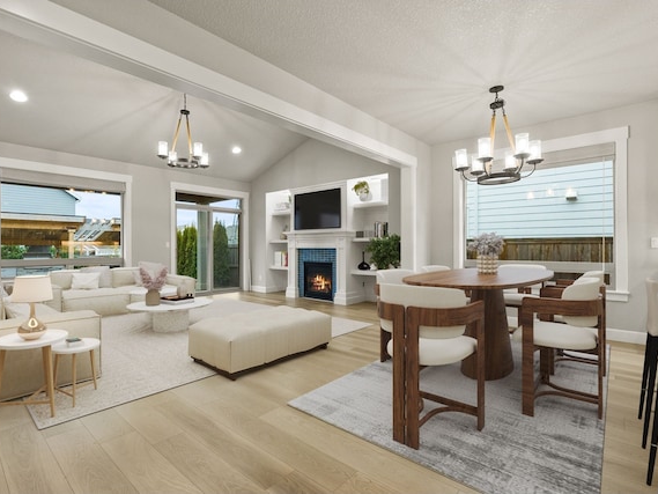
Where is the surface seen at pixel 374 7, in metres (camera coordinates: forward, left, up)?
(2.45, -0.31, 1.67)

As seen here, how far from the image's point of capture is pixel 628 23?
263cm

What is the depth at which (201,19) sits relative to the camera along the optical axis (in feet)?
8.24

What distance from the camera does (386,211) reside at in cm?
675

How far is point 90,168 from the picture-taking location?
5.96 m

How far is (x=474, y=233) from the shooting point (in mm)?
5349

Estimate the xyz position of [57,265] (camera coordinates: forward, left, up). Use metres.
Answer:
(5.66, 4.55, -0.31)

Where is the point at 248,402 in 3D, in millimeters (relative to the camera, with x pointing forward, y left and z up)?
(2435, 573, -1090)

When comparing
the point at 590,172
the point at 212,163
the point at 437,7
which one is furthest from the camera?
the point at 212,163

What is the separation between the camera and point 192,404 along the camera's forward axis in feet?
7.82

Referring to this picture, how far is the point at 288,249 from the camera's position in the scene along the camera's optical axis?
7.58 metres

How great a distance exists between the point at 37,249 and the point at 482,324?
6.65 metres

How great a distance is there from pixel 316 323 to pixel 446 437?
1771 mm

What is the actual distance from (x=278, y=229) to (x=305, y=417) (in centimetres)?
633

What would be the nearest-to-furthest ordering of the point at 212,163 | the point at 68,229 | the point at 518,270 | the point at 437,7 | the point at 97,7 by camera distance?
the point at 97,7, the point at 437,7, the point at 518,270, the point at 68,229, the point at 212,163

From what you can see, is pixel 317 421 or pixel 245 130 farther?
pixel 245 130

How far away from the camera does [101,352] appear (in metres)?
3.14

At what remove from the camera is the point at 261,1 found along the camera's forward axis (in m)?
2.37

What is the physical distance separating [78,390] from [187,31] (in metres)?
2.81

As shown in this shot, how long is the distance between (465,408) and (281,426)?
111 centimetres

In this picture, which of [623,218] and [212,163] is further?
[212,163]

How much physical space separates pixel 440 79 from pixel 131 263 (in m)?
5.89
